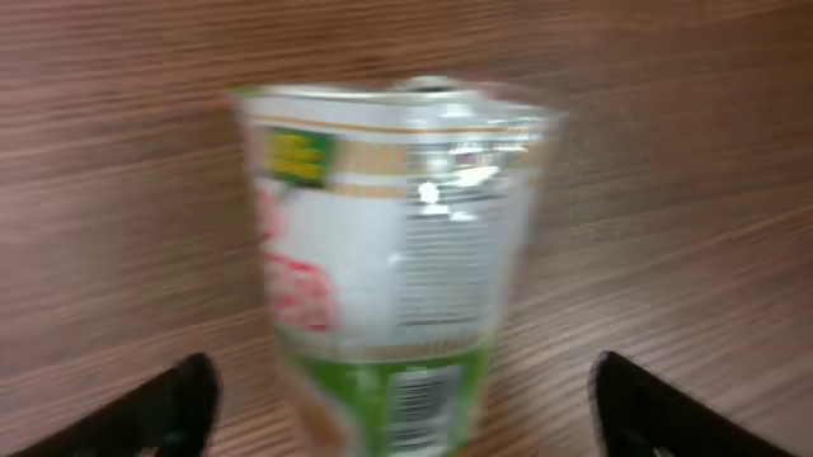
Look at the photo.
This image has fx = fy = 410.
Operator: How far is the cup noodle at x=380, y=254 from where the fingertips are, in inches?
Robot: 1.1 inches.
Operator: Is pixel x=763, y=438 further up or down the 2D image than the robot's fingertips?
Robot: Down.
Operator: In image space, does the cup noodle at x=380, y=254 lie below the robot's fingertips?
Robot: No.
